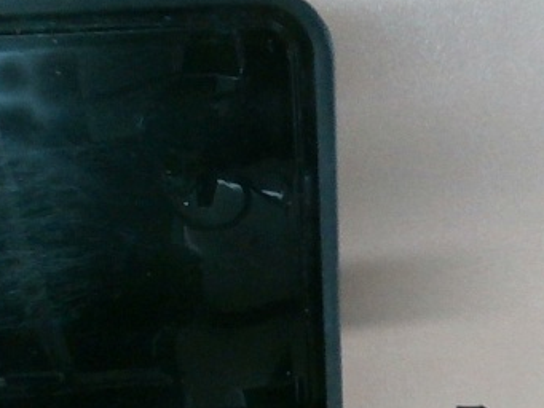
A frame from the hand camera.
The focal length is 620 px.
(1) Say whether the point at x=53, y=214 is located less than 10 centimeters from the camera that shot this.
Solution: No.
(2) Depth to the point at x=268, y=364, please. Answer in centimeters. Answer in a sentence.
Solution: Along the camera's viewing axis, the point at x=268, y=364 is 26.4 centimeters out.
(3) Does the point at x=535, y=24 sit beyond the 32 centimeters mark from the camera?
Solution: No.
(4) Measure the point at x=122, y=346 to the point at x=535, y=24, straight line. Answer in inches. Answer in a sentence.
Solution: The vector from the point at x=122, y=346 to the point at x=535, y=24 has a length of 8.2 inches.
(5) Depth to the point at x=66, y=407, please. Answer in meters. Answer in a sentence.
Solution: The estimated depth of the point at x=66, y=407 from the camera is 0.274 meters.
